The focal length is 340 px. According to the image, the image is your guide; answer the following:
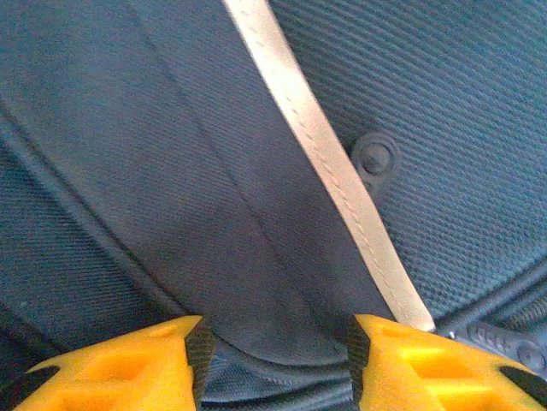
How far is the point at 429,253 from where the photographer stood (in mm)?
98

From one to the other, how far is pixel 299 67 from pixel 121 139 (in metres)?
0.050

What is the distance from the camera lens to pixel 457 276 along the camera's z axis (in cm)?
10.0

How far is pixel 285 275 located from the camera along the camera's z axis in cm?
10.4

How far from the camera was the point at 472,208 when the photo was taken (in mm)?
98

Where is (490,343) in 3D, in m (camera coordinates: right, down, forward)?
(0.066, 0.041, 0.101)

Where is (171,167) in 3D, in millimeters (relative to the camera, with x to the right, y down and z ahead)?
(-27, -11, 92)

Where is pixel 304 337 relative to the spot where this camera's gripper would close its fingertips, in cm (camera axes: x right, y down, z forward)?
(0.9, 0.6, 1.1)

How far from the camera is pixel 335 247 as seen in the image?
0.099 meters

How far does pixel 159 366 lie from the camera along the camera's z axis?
6.4 centimetres

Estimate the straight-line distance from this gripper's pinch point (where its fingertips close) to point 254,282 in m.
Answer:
0.016

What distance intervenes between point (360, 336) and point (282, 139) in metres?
0.055

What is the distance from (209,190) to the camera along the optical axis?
95 millimetres

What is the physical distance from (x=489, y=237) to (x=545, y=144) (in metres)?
0.030

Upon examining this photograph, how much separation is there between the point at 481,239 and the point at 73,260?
12.1 centimetres

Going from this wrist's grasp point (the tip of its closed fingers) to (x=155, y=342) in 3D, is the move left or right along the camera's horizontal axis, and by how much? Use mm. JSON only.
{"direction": "left", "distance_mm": 26}

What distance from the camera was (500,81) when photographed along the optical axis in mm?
92

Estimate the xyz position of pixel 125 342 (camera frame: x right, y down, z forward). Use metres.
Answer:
(-0.032, 0.029, 0.073)

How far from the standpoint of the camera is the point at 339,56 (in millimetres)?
84

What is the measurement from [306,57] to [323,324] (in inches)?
3.05

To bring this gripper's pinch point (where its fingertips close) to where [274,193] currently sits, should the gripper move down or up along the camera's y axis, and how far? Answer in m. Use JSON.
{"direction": "up", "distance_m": 0.038}

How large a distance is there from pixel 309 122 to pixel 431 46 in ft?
0.121
